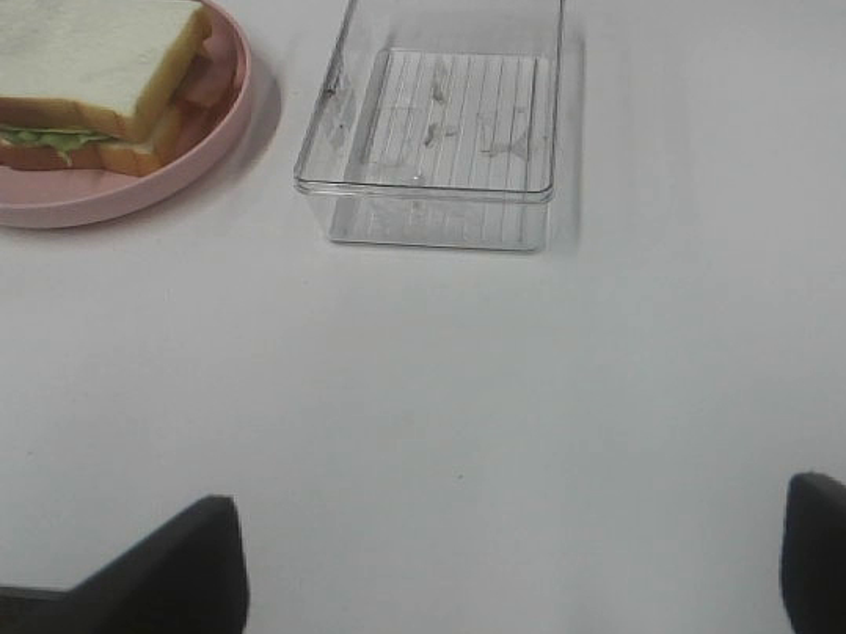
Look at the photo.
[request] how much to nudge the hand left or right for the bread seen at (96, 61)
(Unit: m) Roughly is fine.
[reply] From here, 0.22 metres left.
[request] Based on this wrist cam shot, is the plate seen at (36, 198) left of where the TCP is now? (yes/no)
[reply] Yes
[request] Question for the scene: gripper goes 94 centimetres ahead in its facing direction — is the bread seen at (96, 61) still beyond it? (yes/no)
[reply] No
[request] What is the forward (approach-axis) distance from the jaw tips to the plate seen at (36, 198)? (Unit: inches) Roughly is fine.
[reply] The plate seen at (36, 198) is 14 inches ahead.
